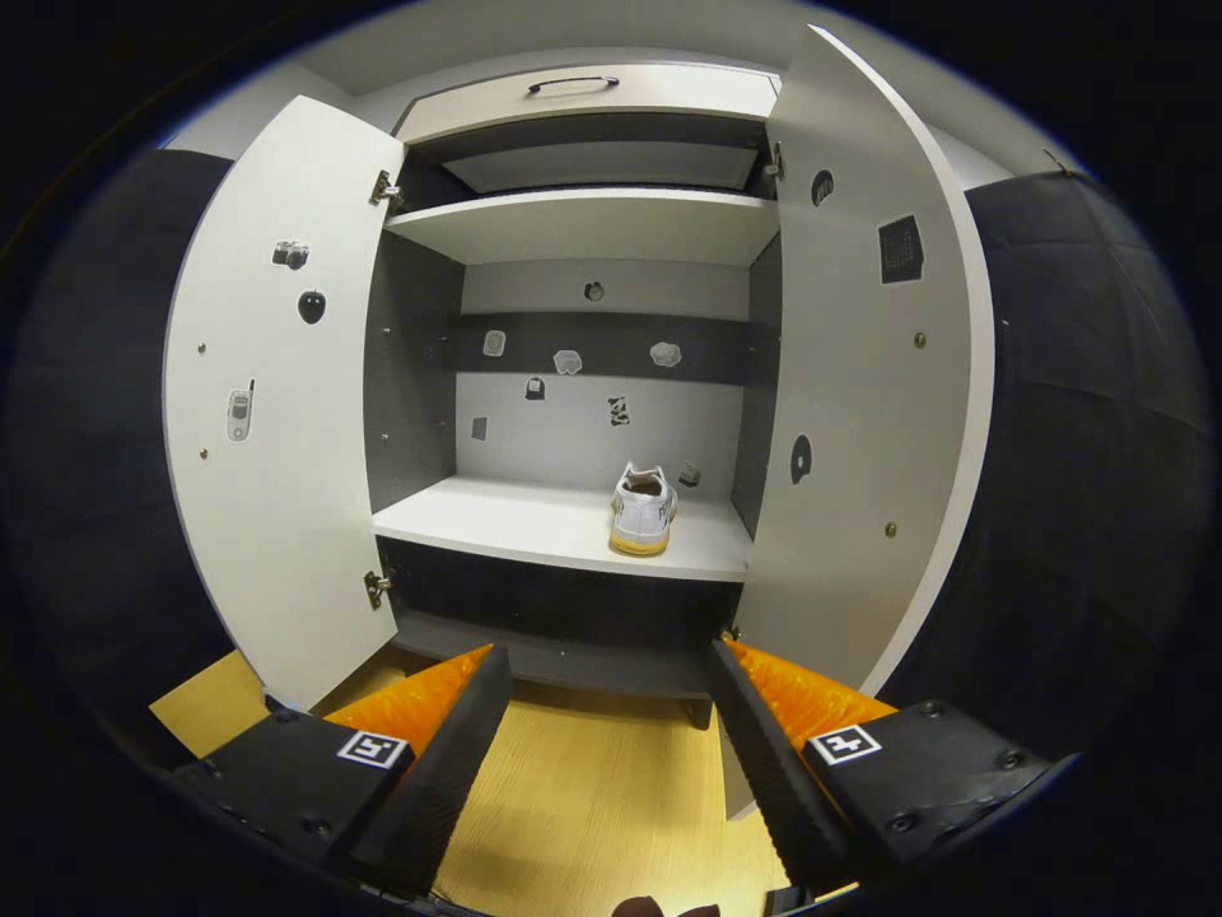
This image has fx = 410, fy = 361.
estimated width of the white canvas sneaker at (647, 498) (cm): 7
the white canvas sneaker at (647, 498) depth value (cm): 46
